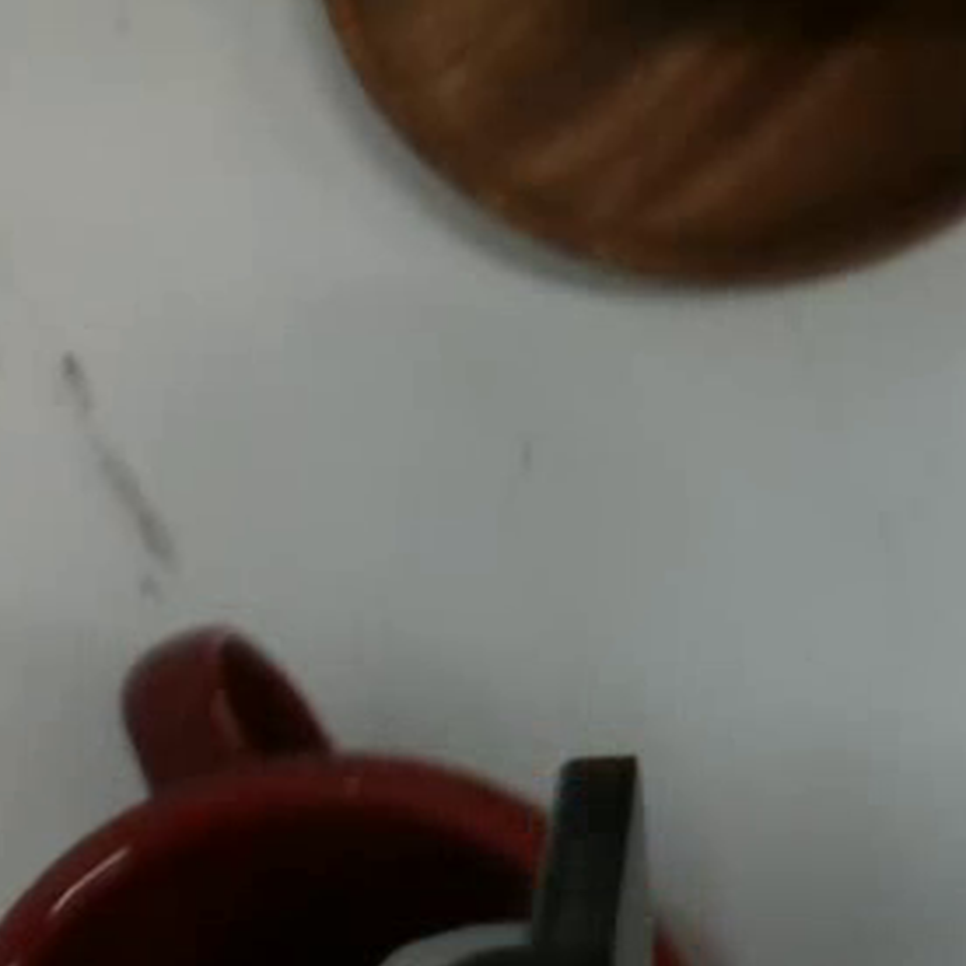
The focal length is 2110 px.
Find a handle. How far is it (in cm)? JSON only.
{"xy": [215, 708], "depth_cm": 28.3}
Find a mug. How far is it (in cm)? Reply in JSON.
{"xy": [285, 859], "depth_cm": 27.2}
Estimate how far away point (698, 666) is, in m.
0.34
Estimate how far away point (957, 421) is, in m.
0.35
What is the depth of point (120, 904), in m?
0.26
